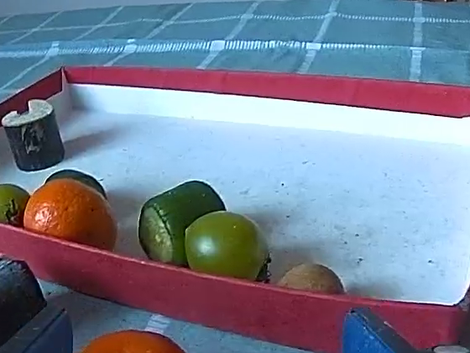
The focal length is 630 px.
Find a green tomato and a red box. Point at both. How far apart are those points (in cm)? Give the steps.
Green tomato: at (226, 244), depth: about 25.2 cm
Red box: at (413, 149), depth: about 35.0 cm
Offset in the image plane: about 11.9 cm
Depth offset = 35.0 - 25.2 = 9.8 cm
Total distance = sqrt(offset in the image plane^2 + depth offset^2) = sqrt(11.9^2 + 9.8^2) = 15.4 cm
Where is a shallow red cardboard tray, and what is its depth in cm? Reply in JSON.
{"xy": [300, 319], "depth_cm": 22.0}
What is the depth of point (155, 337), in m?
0.21
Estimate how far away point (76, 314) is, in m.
0.27
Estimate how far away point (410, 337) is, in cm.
20.2
